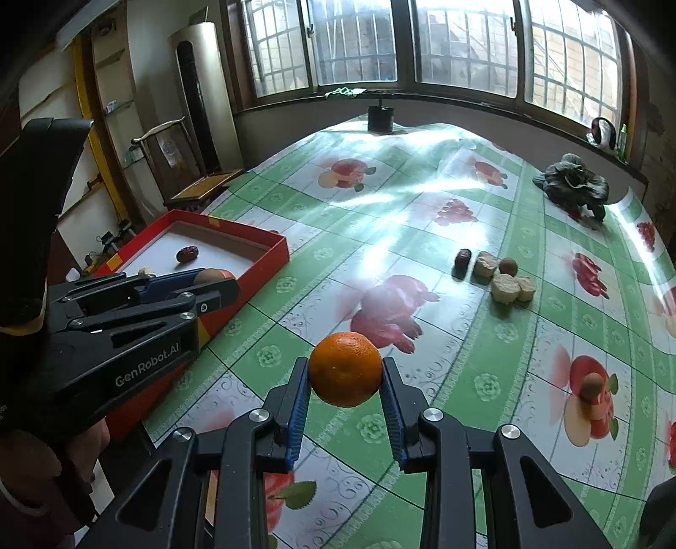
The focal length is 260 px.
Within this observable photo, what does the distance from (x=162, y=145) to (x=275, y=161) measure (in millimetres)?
1481

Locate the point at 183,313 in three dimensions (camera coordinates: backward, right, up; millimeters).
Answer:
(-101, -69, -6)

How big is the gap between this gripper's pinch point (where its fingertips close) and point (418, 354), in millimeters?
84

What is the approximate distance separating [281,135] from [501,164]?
1.61m

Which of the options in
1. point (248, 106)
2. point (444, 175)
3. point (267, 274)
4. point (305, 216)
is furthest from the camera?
point (248, 106)

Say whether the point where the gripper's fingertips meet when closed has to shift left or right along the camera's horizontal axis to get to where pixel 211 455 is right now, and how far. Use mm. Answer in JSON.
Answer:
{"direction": "left", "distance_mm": 40}

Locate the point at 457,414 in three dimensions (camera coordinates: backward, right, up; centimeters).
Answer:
(-15.3, 8.0, -7.8)

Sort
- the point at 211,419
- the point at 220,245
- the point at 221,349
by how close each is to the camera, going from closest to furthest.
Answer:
the point at 211,419, the point at 221,349, the point at 220,245

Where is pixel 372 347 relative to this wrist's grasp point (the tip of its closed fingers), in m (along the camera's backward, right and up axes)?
(0.017, 0.013, 0.016)

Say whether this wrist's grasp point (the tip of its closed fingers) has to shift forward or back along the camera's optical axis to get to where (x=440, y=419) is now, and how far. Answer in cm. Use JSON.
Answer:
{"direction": "back", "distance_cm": 5.7}

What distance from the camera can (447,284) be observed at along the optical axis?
236 millimetres

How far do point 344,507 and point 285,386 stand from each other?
0.10 meters

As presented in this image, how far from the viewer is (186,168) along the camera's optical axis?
55.99 inches

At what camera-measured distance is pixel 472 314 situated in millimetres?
209

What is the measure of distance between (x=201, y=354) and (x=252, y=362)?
5.3 cm

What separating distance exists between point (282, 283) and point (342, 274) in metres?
0.06

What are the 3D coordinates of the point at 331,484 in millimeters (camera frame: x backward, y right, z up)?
(-132, -5, -114)

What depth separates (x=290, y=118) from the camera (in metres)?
1.43

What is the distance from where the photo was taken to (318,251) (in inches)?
11.48

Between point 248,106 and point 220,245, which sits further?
point 248,106

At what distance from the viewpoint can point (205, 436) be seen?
6.8 cm

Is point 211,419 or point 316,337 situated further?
point 316,337

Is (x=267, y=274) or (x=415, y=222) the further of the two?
(x=415, y=222)

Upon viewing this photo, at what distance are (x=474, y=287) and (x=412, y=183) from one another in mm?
238

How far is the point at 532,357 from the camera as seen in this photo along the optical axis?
17.1 centimetres

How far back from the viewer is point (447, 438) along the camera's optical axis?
0.06m

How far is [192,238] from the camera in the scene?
33.0 cm
